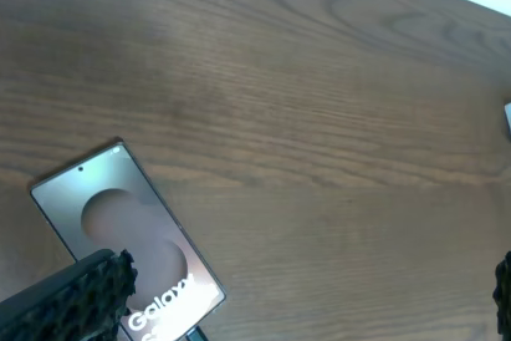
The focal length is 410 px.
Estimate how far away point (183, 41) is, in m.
0.415
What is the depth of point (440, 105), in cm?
61.1
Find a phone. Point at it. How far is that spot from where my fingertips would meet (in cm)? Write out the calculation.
Where the fingertips would meet: pixel (311, 274), depth ≈ 9.5 cm
Phone: pixel (101, 203), depth ≈ 32.0 cm
Forward = object depth - fingertip depth = 32.0 - 9.5 = 22.5 cm
Right of the fingertips ≈ -17.0 cm
Down from the fingertips ≈ 2.4 cm
Straight-line distance = √(forward² + right² + down²) = √(22.5² + (-17.0)² + 2.4²) = 28.3 cm
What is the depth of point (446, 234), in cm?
53.0
